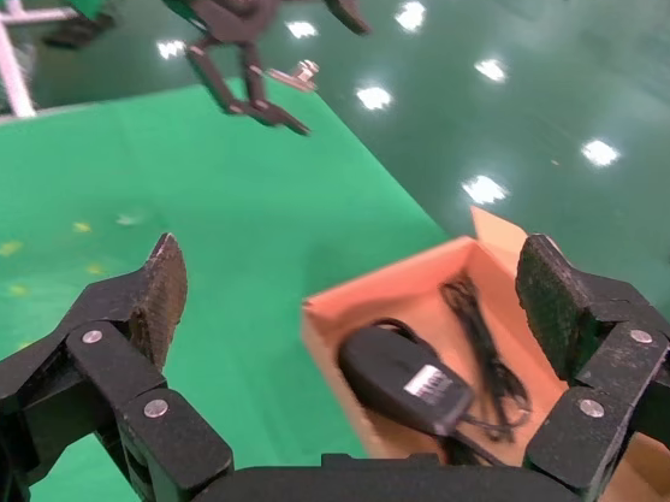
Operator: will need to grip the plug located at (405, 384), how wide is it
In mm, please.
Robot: 57mm.
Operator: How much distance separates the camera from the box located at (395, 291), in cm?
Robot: 46.2cm.
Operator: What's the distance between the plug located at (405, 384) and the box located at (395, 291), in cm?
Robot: 11.1cm.
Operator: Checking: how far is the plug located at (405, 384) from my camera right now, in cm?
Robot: 36.4cm.
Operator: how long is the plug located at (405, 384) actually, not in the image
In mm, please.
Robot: 97mm.
